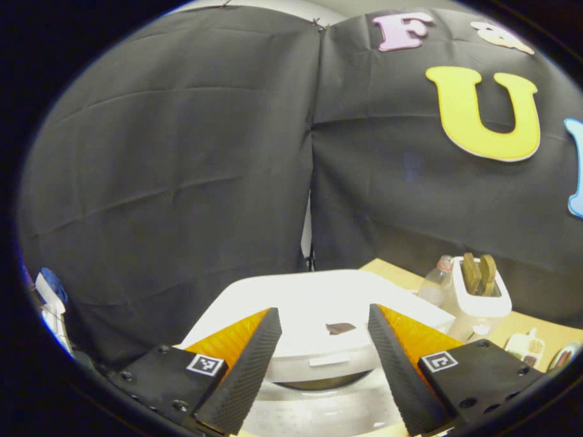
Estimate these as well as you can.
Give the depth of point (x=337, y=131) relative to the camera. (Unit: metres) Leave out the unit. 0.643
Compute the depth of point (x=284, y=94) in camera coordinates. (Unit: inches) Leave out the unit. 23.8
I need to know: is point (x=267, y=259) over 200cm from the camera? no
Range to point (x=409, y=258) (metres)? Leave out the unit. 0.537
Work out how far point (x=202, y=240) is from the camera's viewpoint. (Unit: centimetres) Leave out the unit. 62.3
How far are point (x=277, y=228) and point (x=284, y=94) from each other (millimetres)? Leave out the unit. 552
